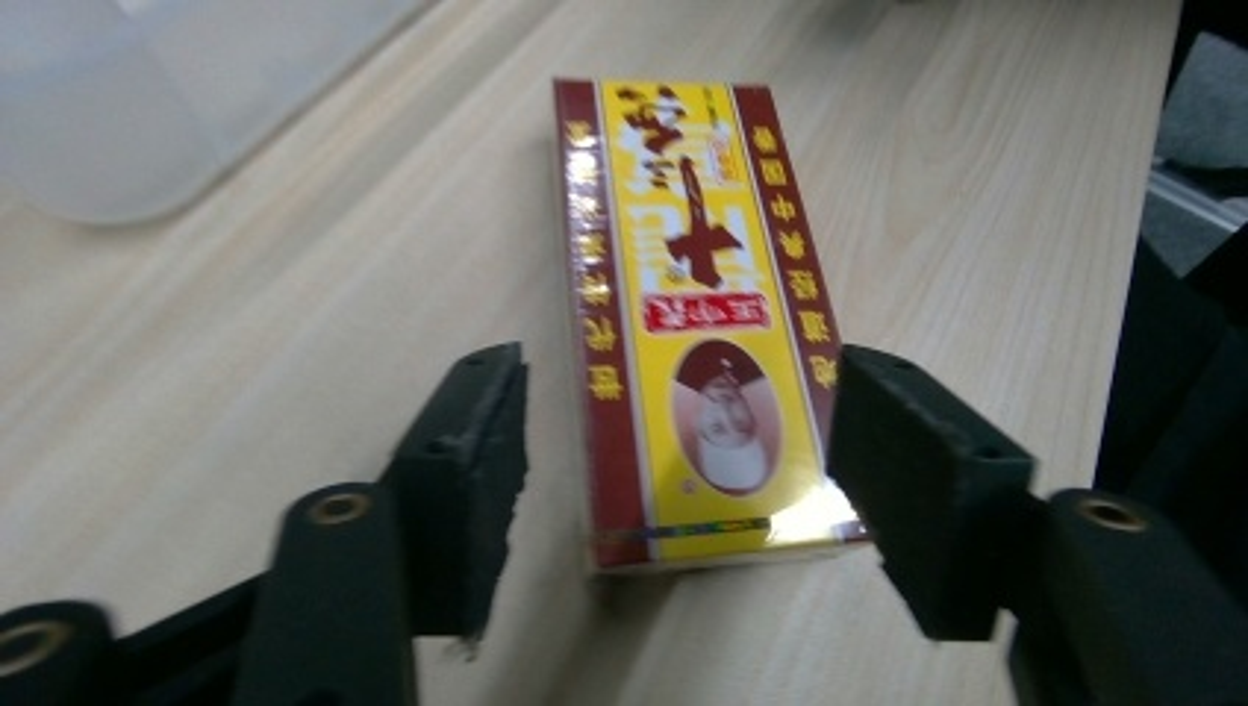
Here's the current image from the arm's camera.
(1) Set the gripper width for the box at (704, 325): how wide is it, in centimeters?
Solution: About 5.7 centimeters.
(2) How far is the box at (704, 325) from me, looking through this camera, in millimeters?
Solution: Approximately 136 millimeters.
